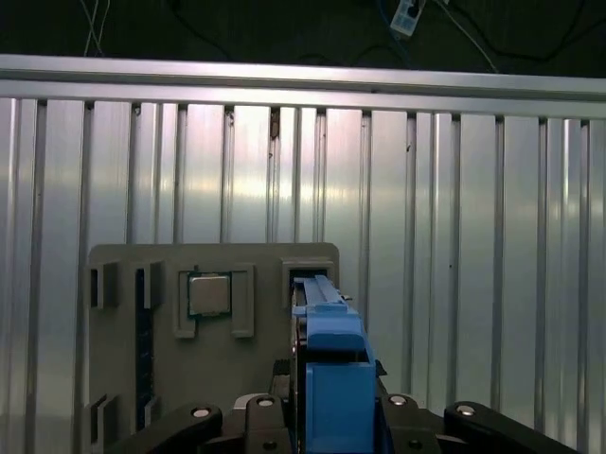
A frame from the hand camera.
Query: I'm curious how wide the small square chip is.
1) 20.5 centimetres 2) 3.3 centimetres 3) 11.1 centimetres 4) 6.0 centimetres
Result: 2) 3.3 centimetres
Query: Camera distance of the small square chip?
1) 6.4 centimetres 2) 13.9 centimetres 3) 30.2 centimetres
Result: 3) 30.2 centimetres
Query: Guess how far the grey holder plate is from the lens.
1) 31.1 centimetres 2) 18.6 centimetres 3) 11.1 centimetres
Result: 1) 31.1 centimetres
